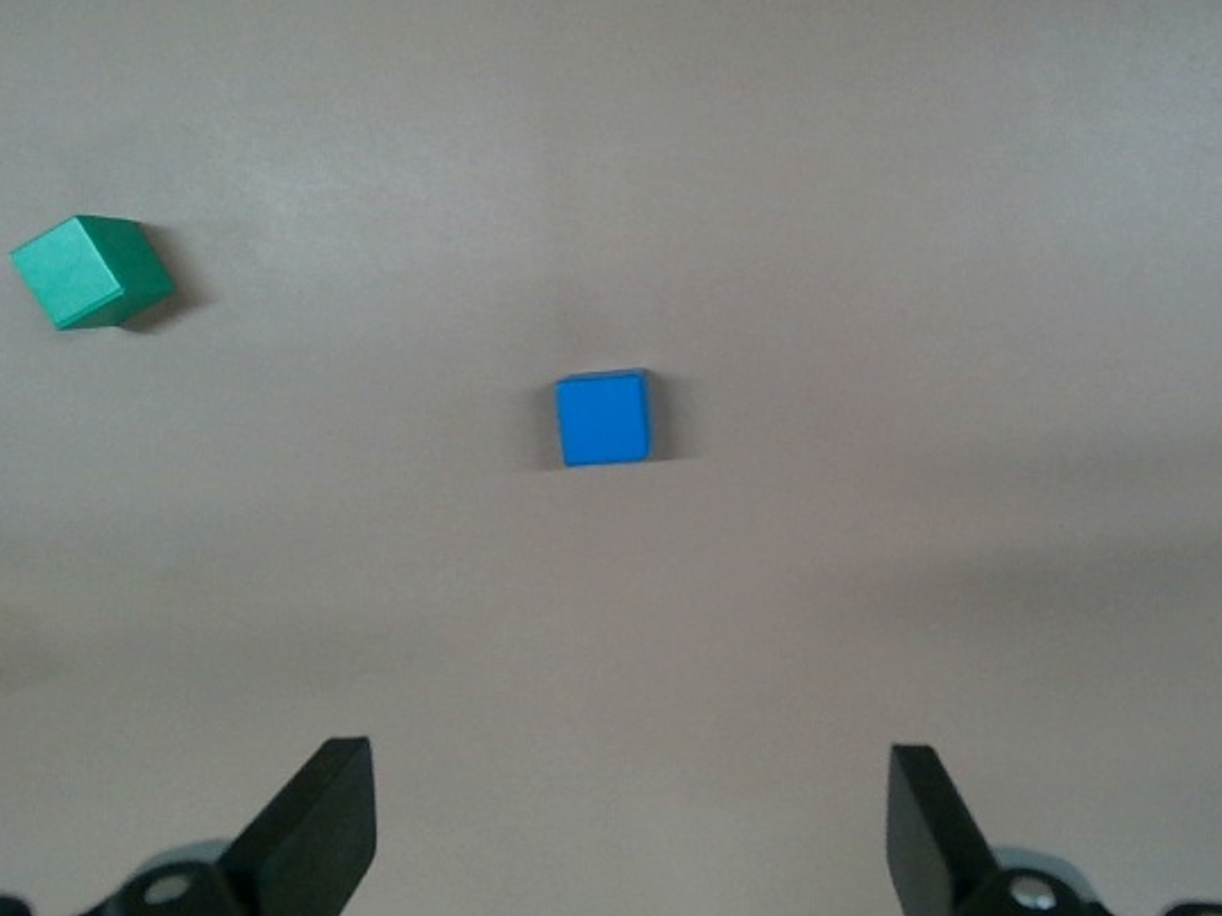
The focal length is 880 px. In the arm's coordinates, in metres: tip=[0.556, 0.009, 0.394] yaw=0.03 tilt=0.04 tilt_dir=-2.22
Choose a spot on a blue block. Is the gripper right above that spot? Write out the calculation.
Blue block: pixel (604, 416)
Going straight down, the gripper lands at: (692, 447)
Offset right in the image: about -0.048 m
Offset up in the image: about 0.027 m
Image right, in the arm's axes = (cos(yaw), sin(yaw)) = (cos(0.03), sin(0.03)) = (1.000, 0.030)
Image up, in the arm's axes = (-sin(yaw), cos(yaw)) = (-0.030, 1.000)
Move = offset right * image right + offset up * image up = -0.048 * (1.000, 0.030) + 0.027 * (-0.030, 1.000) = (-0.049, 0.026) m
Target = tip + move = (0.556, 0.009) + (-0.049, 0.026) = (0.507, 0.035) m
Distance to move = sqrt((-0.049)^2 + 0.026^2) = 0.055 m
Lined up (within 0.02 m)? 0.055 >= 0.02, so no
